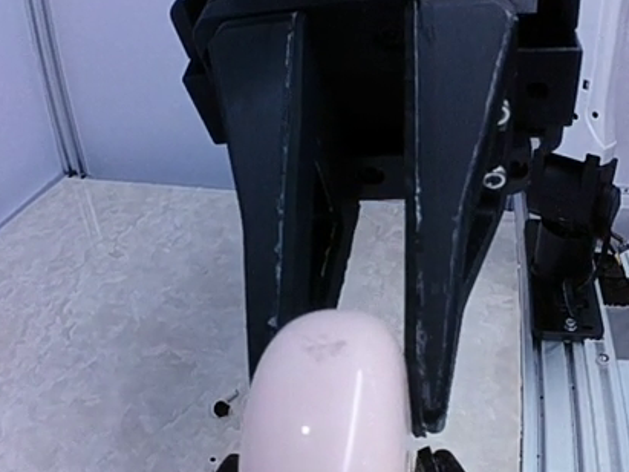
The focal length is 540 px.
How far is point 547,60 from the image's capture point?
4.41 inches

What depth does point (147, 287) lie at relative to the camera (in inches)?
22.72

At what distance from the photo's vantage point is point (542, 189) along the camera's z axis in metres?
0.463

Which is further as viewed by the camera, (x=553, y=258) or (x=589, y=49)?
(x=553, y=258)

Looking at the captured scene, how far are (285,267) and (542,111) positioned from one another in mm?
78

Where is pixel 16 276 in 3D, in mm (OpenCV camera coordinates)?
(-373, 54, 607)

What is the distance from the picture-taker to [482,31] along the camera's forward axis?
9.3 centimetres

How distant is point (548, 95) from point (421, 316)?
0.228ft

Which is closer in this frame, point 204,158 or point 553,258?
point 553,258

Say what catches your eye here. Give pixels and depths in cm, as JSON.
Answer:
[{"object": "case", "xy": [326, 451], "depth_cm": 6.6}, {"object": "metal rail", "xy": [589, 451], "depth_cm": 35.2}]

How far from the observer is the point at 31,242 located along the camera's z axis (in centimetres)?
67.3

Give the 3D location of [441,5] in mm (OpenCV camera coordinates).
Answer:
(25, -45, 96)

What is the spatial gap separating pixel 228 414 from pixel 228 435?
0.92 inches

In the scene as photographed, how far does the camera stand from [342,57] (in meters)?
0.114

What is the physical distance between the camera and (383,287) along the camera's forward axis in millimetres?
549

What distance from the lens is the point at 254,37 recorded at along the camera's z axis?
0.104 meters

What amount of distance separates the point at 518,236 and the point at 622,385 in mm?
244

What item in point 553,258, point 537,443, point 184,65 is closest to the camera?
point 537,443
